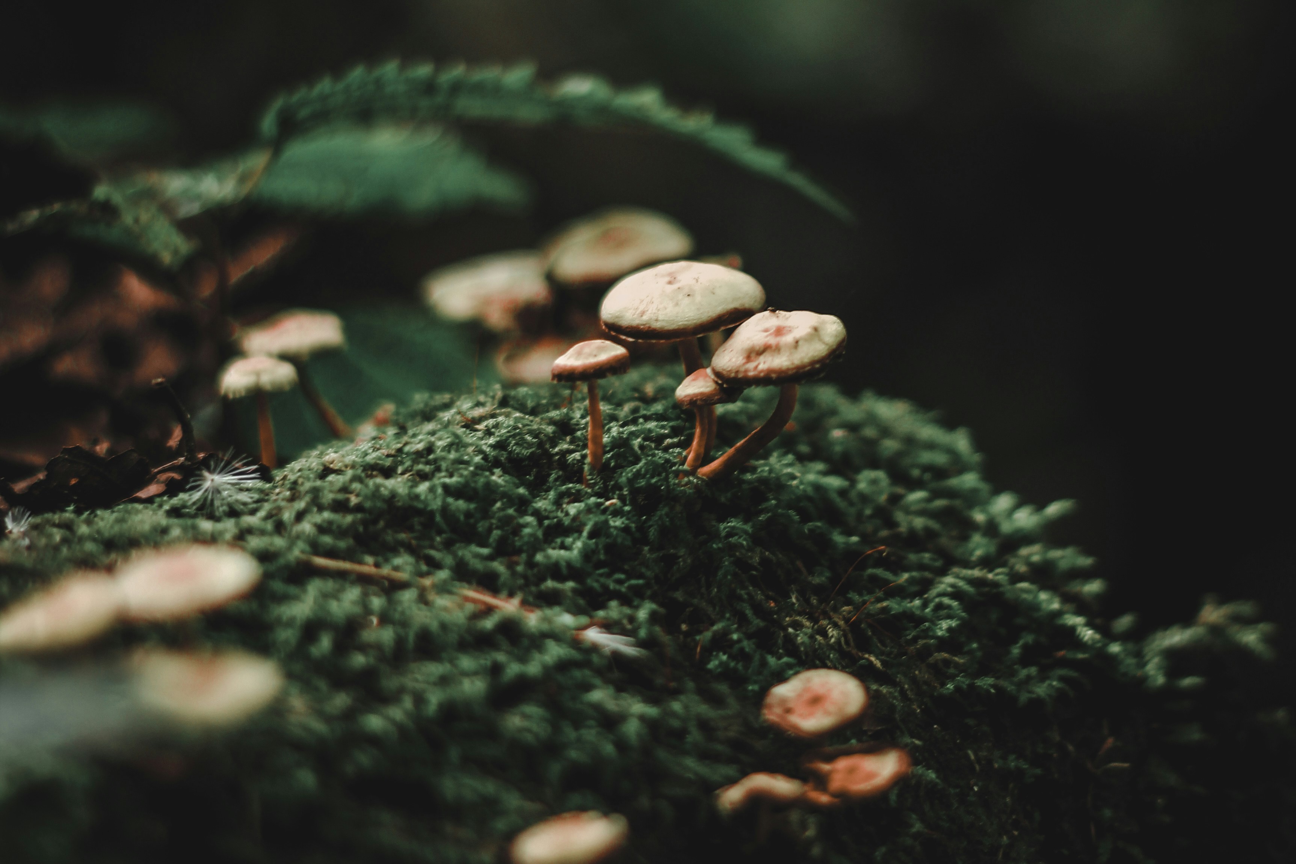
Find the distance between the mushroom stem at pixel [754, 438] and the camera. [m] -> Roughly 0.164 m.
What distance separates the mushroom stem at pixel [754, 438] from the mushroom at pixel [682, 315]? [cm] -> About 2.9 cm, straight-line.
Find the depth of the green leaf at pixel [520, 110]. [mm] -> The camera is 223 mm from the green leaf at pixel [520, 110].
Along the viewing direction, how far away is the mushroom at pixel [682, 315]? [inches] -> About 6.1 in.
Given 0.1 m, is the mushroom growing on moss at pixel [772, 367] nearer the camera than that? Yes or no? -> no
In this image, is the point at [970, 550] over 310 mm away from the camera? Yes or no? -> no
